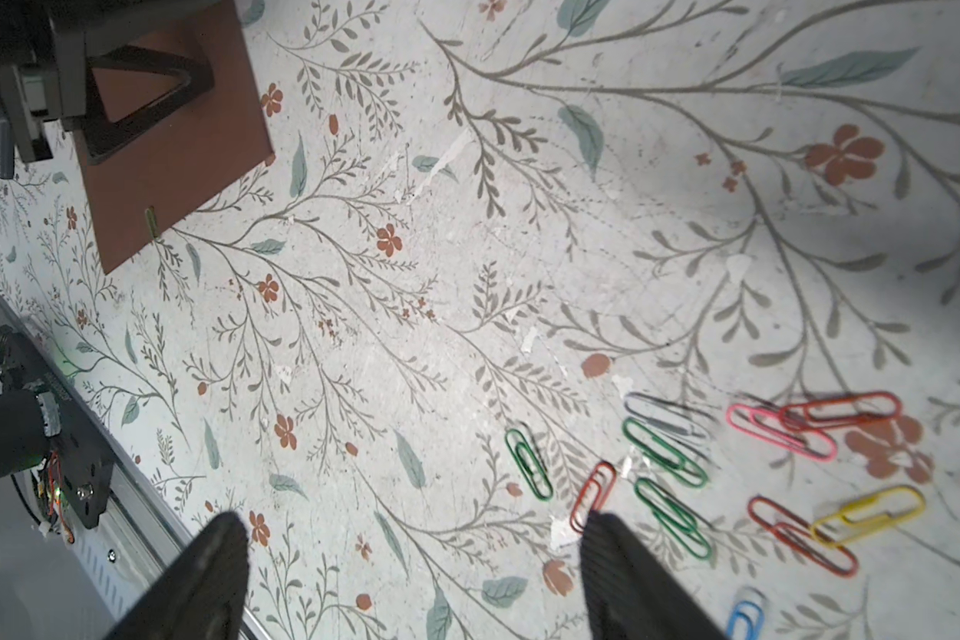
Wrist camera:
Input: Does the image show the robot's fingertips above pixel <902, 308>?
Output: no
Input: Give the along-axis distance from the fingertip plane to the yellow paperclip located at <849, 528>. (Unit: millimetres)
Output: about 37 mm
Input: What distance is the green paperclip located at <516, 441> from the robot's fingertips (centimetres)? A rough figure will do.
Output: about 12 cm
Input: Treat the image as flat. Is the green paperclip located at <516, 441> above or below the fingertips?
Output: above
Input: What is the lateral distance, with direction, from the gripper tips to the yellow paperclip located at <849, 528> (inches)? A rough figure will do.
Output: 5 in to the right
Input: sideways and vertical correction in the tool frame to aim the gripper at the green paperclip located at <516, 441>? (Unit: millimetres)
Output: 37 mm to the right, 67 mm down
